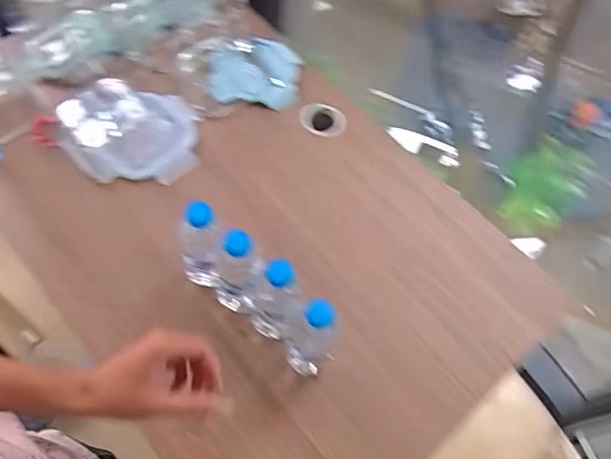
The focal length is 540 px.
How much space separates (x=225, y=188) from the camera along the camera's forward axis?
0.860m

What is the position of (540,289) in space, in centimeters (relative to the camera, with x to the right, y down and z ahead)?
(36.3, 9.4, 83.9)

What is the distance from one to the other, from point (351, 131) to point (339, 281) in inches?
11.13

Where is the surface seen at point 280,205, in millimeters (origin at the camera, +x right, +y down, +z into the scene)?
(-39, -37, 843)

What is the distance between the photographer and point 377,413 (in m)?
0.704

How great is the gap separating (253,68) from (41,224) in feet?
1.368

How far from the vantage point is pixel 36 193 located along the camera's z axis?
78.9cm

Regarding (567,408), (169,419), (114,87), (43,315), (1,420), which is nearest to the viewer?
(1,420)

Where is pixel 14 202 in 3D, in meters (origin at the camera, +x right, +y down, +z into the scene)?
(-0.426, -0.039, 0.787)

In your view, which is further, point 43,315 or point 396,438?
point 43,315

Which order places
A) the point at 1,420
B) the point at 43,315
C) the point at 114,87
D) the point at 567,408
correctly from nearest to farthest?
1. the point at 1,420
2. the point at 114,87
3. the point at 43,315
4. the point at 567,408

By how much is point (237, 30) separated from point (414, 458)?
0.778m

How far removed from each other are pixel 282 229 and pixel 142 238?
206mm

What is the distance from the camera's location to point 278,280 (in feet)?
2.018

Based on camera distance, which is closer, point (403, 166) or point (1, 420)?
point (1, 420)

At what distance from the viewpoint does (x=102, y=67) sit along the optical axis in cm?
85.6

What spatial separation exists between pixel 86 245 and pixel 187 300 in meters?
0.165

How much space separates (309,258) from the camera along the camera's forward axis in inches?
31.43

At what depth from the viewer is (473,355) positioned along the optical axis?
2.539 feet

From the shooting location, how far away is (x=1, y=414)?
453mm

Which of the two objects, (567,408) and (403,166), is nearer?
(403,166)

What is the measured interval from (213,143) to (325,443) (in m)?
0.493

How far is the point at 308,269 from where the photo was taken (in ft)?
2.583
